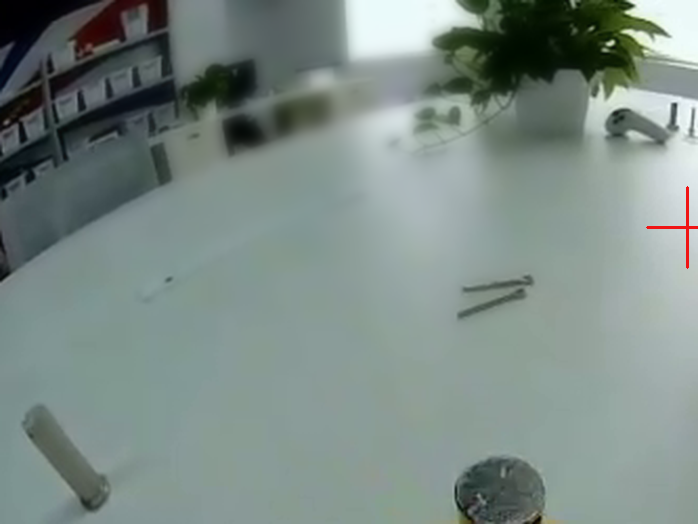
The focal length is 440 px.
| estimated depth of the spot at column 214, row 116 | 296.2 centimetres. |
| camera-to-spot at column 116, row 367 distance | 32.8 centimetres. |
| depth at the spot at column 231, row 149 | 383.6 centimetres. |
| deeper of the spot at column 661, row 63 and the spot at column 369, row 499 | The spot at column 661, row 63. |
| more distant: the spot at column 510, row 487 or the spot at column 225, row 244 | The spot at column 225, row 244. |
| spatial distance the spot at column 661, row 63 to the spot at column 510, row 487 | 245.2 centimetres. |
